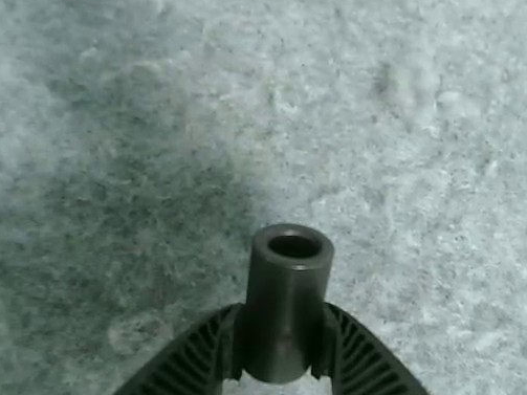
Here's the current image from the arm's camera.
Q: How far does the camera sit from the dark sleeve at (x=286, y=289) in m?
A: 0.107
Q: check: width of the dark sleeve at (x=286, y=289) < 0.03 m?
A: yes
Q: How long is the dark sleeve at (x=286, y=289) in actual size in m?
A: 0.040
